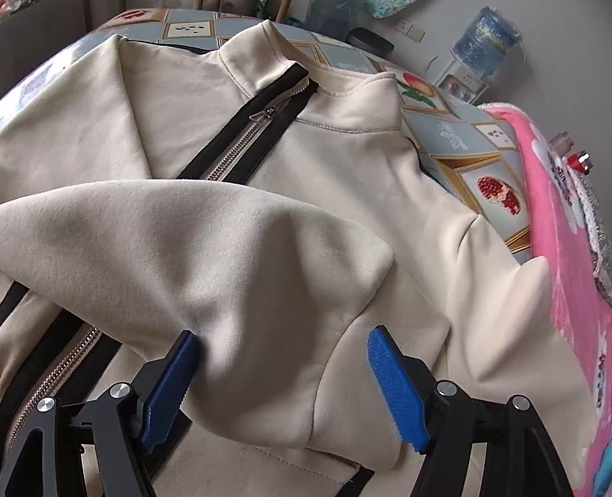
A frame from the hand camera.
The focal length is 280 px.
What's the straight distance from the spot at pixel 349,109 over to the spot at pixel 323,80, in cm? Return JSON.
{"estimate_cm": 5.2}

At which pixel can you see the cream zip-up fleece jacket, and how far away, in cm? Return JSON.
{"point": [239, 243], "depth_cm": 11.8}

